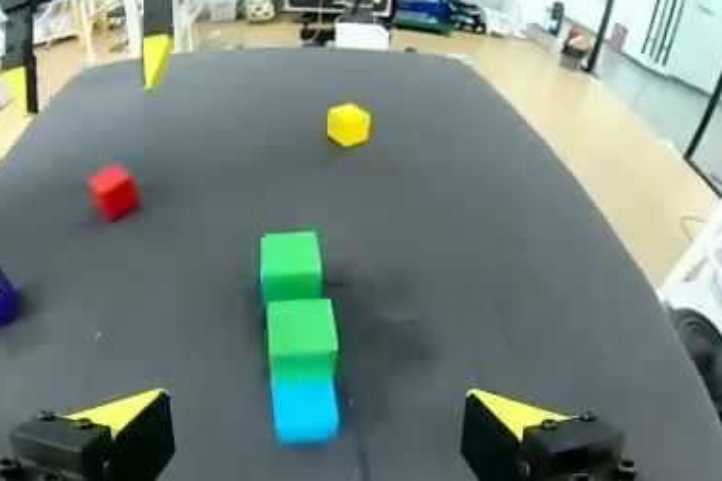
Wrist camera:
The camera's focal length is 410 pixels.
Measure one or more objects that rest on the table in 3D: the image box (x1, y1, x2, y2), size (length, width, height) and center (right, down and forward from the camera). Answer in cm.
1. blue cube: [272, 379, 339, 445]; [3.1, 2.4, 3.0]; [-2.7, 8.9, 18.9] cm

